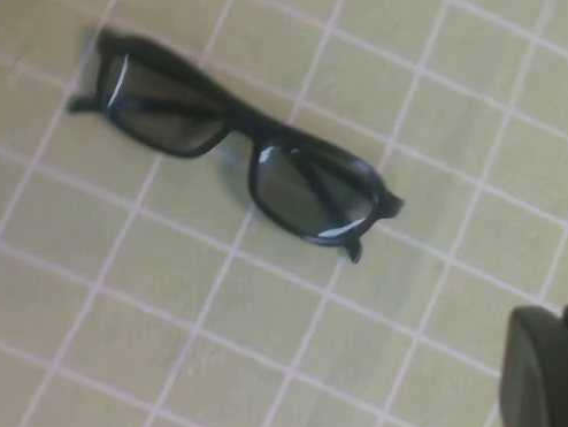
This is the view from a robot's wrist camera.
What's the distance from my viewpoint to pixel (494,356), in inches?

Roughly 12.9 in from the viewpoint.

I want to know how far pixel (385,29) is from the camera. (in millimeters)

Roughly 342 mm from the viewpoint.

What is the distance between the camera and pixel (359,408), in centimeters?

Pixel (359,408) sits about 31.7 cm away.

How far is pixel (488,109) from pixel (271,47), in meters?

My estimate is 0.109 m.

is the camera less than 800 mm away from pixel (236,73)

yep

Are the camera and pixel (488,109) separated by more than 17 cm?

yep

